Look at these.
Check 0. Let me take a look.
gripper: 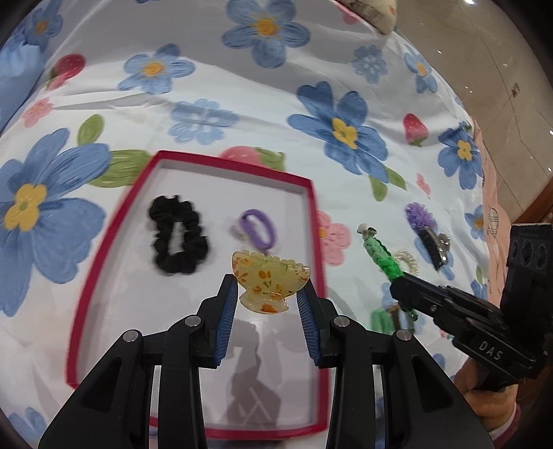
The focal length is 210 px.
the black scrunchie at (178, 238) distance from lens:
8 in
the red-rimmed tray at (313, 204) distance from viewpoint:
10 in
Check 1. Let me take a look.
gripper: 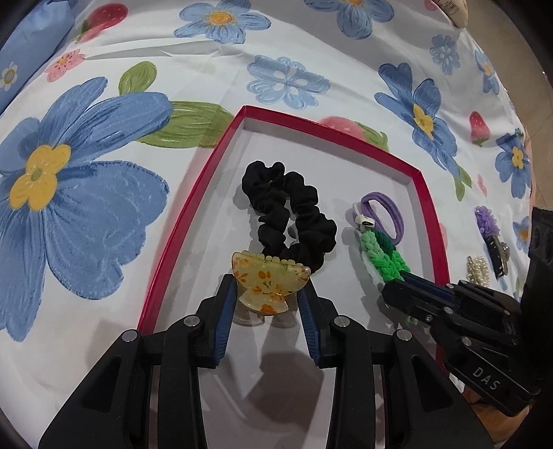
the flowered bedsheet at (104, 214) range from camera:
5 in
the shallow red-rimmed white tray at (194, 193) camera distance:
5 in
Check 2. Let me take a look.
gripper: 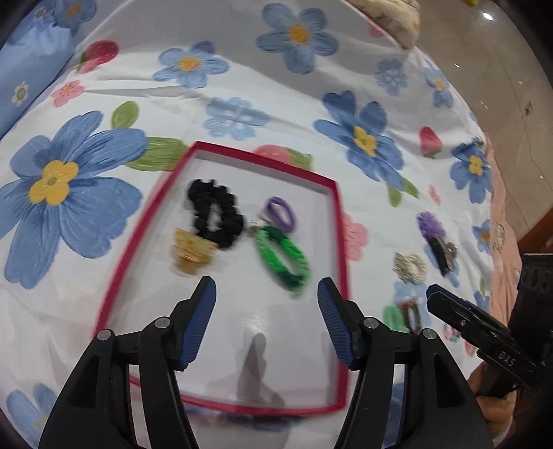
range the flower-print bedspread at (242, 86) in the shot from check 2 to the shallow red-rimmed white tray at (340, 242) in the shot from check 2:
13 in
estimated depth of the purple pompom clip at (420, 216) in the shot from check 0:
14 in
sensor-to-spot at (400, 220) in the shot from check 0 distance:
14 in
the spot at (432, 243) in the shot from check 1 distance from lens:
6 in
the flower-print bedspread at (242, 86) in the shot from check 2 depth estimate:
14 in
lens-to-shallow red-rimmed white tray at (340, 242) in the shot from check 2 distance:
9 in
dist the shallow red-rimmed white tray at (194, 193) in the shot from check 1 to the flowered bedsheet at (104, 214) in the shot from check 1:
3 in
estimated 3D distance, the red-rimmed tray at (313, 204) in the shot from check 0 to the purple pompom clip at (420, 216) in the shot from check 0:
11 in
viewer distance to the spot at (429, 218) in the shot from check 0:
14 in
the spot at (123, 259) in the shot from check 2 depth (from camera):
6 in
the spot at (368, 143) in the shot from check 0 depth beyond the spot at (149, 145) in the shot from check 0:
8 in
